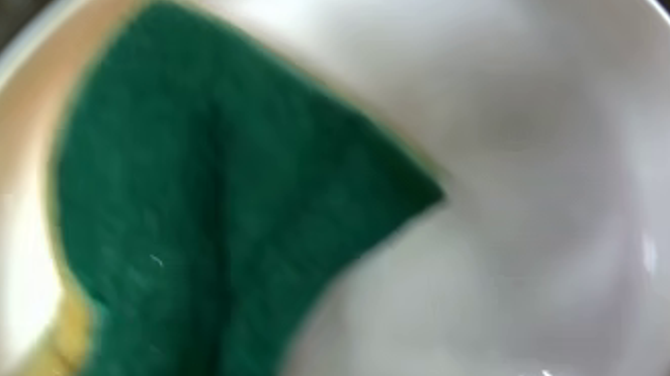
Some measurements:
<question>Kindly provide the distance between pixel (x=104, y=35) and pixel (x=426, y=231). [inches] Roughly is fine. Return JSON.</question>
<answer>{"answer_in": 3}</answer>
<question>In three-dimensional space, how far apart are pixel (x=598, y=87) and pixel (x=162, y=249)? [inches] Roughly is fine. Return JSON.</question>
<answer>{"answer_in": 4}</answer>
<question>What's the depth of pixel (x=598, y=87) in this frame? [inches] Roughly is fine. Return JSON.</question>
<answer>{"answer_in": 6}</answer>
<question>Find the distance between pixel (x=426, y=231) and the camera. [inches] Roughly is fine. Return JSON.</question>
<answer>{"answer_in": 6}</answer>
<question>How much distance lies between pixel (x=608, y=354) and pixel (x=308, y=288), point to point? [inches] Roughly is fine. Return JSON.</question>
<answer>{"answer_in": 4}</answer>
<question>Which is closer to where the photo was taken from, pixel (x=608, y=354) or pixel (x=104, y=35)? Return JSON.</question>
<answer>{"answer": "pixel (x=104, y=35)"}</answer>
